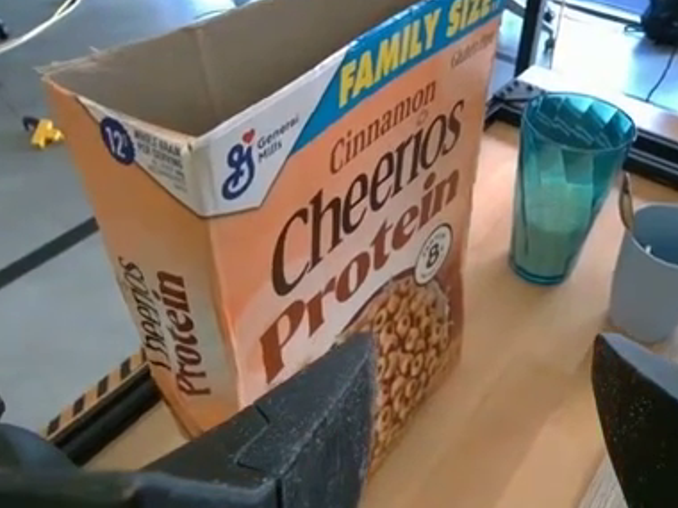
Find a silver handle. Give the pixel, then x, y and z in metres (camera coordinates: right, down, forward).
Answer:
(625,209), at (0.208, -0.033, 0.394)

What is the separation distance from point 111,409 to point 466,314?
11.13 inches

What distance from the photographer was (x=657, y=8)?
2856 mm

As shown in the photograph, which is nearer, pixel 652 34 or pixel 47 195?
pixel 47 195

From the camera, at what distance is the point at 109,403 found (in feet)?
1.45

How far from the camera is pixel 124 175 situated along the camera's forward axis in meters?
0.17

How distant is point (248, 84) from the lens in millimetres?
224

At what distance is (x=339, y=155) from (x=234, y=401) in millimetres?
105

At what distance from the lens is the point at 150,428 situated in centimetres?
44.1

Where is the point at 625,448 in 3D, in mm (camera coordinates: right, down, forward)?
(45, 31, 85)

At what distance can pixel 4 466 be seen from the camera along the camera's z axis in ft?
0.77

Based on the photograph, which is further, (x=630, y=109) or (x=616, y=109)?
(x=630, y=109)

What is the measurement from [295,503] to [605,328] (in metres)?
0.48

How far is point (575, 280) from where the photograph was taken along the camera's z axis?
520mm

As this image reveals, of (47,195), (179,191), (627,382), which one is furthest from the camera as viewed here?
(47,195)

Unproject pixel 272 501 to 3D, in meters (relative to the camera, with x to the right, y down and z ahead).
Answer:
(-0.006, 0.024, 0.058)

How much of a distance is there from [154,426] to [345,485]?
392mm

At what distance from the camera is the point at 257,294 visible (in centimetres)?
21.0
